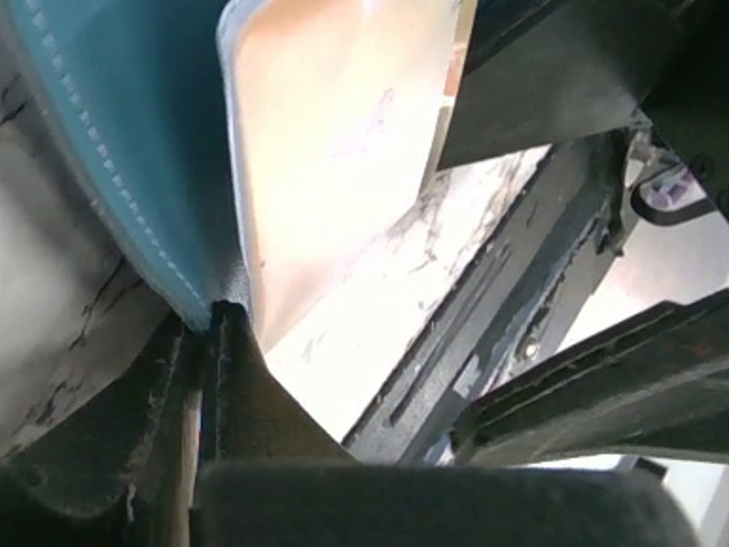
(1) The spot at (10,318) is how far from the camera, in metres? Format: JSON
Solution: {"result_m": 0.115}
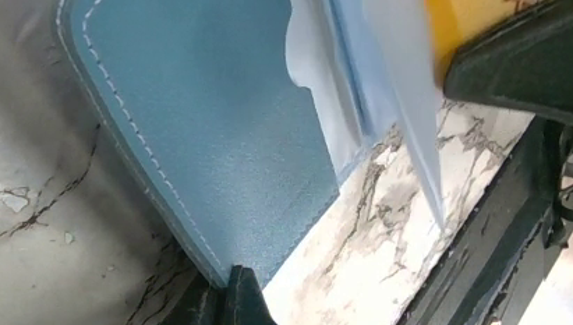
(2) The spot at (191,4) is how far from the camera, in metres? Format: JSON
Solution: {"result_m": 0.110}
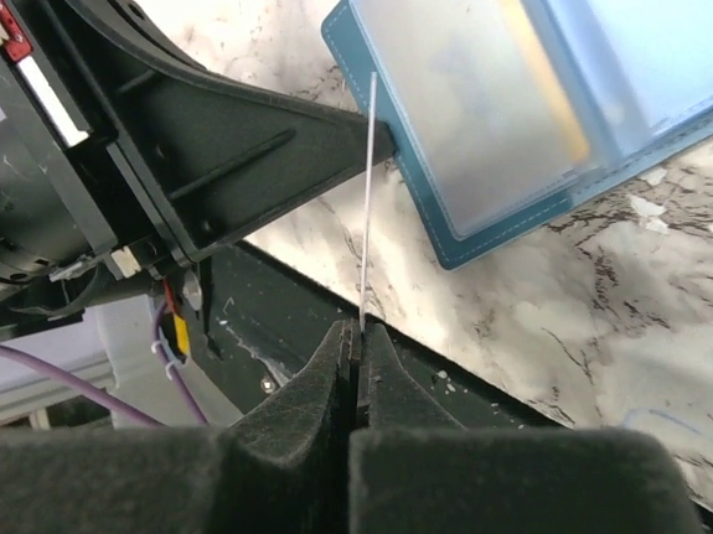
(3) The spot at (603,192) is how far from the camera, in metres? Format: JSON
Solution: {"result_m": 0.138}
